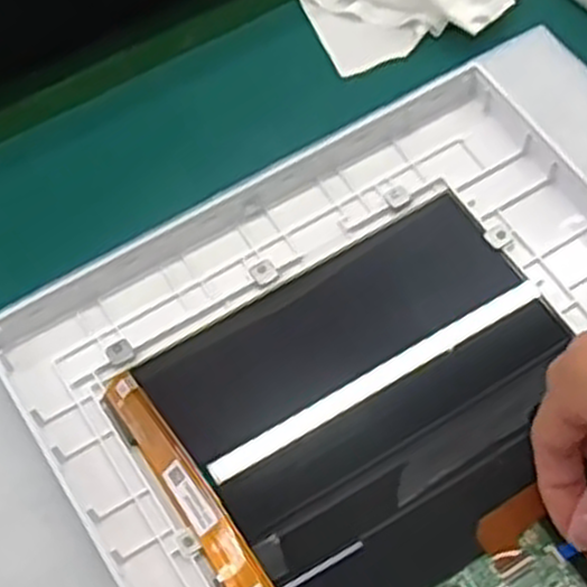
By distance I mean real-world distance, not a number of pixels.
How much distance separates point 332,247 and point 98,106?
0.529ft

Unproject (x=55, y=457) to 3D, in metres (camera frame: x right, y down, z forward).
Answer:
(-0.092, 0.064, 0.341)

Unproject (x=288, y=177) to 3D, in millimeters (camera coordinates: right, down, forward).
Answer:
(-1, -49, 408)

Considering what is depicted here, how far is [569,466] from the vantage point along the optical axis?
30.7cm

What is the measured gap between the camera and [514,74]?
43.3cm

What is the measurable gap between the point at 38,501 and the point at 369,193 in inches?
7.66

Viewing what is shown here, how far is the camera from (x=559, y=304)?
1.220ft

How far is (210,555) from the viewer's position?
31.8cm

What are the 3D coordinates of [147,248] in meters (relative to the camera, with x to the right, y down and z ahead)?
(-0.062, -0.017, 0.394)

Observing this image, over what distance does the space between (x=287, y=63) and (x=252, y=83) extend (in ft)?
0.067

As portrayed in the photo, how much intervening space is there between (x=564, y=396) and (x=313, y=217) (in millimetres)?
160

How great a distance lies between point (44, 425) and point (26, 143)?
0.580 feet

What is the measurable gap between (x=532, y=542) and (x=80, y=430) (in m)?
0.184

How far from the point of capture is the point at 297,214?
1.330 ft

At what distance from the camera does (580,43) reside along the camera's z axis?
455 mm

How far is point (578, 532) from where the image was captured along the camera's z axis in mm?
300

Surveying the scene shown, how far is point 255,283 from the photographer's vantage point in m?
0.384

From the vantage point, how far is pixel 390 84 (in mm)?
459
